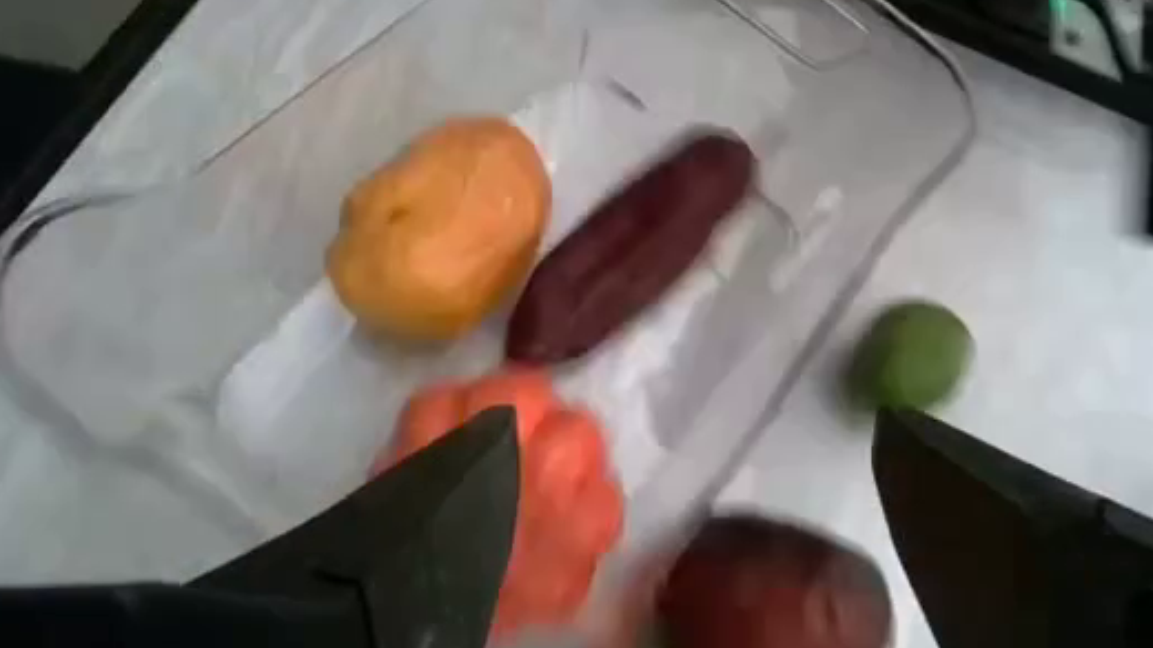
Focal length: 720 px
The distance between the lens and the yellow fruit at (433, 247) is 21.6 cm.
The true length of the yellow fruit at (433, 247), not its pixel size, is 8.3 cm.
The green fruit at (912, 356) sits 27.4 cm from the camera.
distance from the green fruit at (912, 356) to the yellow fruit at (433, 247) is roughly 18.0 cm
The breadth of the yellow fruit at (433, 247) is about 5.5 cm.
